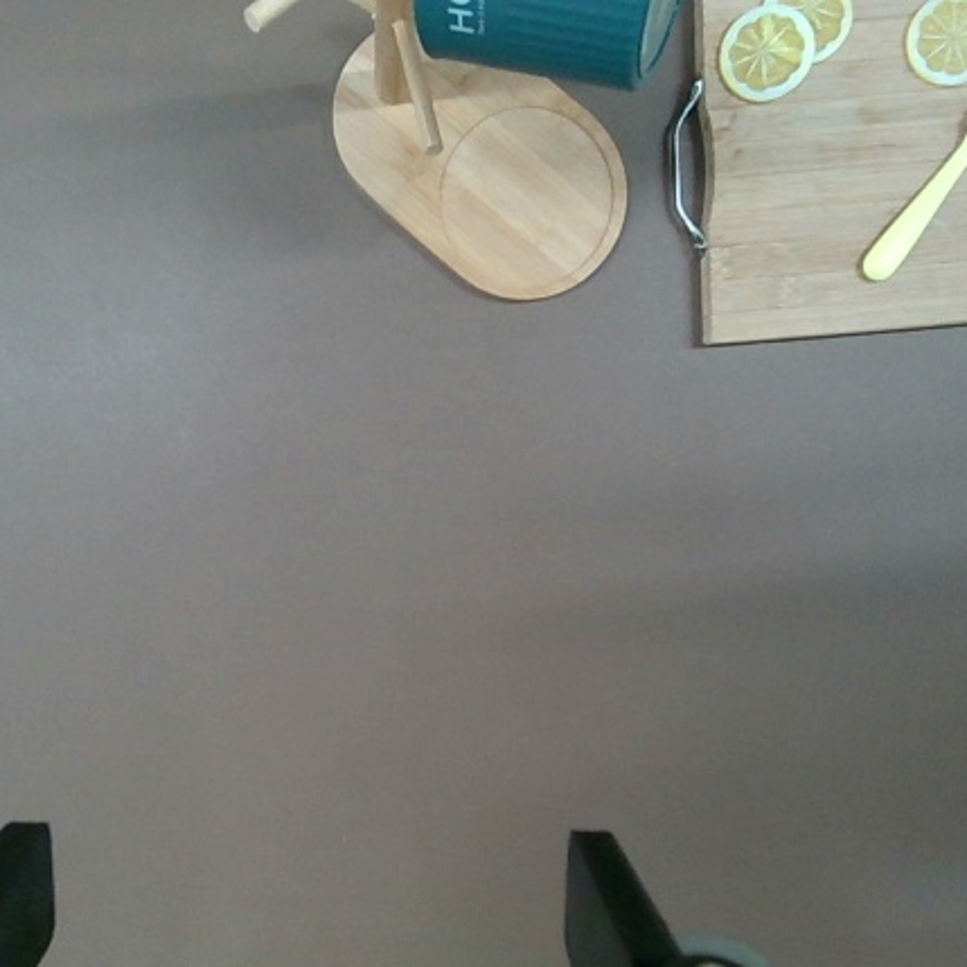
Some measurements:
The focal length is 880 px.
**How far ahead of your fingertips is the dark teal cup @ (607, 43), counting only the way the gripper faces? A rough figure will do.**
Around 0.22 m

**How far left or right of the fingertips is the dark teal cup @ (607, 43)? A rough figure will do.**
0.11 m to the right

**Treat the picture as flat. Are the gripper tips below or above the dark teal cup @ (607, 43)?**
Below

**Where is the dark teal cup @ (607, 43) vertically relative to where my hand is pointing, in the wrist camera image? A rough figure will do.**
0.26 m up

